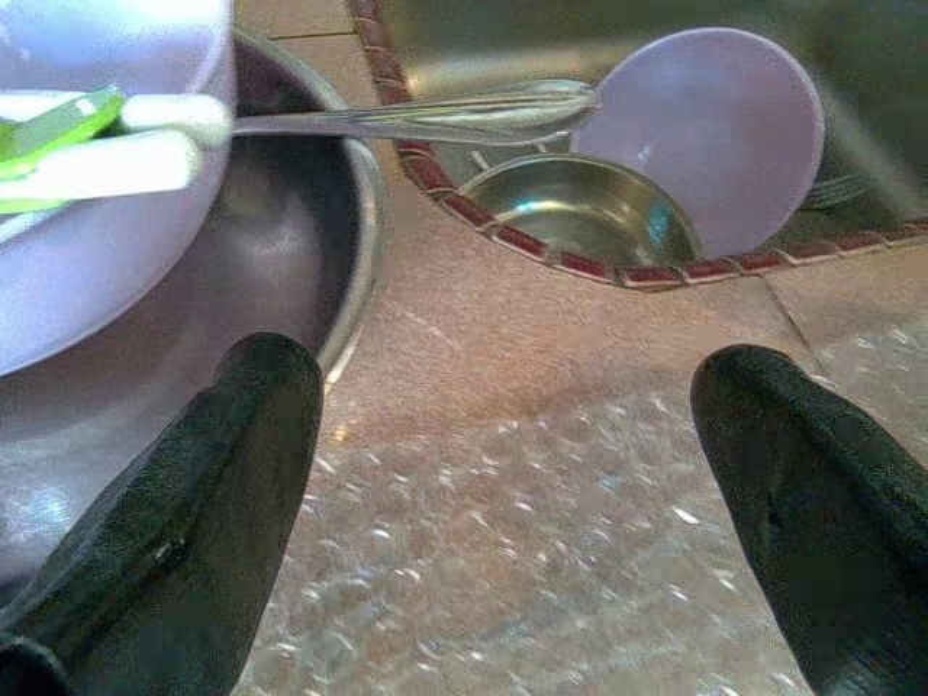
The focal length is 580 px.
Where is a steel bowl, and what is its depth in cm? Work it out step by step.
Location: (587, 206)
Endpoints: (476, 177), (696, 237)
Size in the image = sqrt((696 - 476)^2 + (237 - 177)^2) = 228 px
Actual size: about 13.9 cm
Depth = focal length * actual size / size in the image = 580 * 13.9 / 228 = 35.4 cm
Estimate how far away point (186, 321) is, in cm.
15.3
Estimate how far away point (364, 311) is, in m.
0.16
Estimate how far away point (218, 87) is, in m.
0.12
